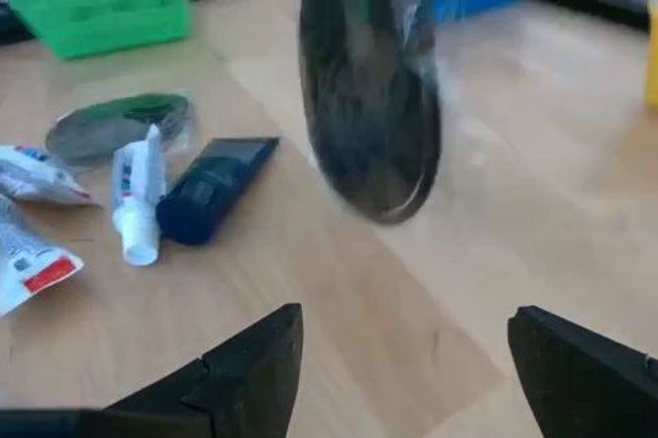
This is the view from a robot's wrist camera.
Measured from the camera, the dark tube @ [214, 187] is 22 centimetres away.
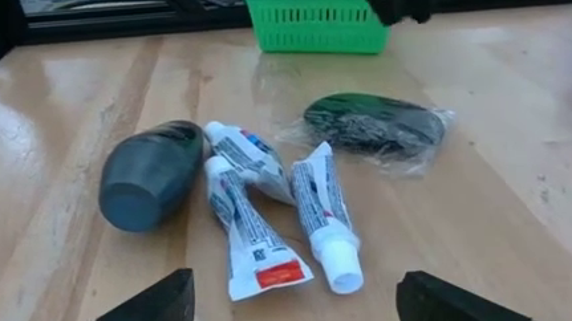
Measured from the camera, the dark oblong bottle @ [149, 174] is 21 centimetres away.
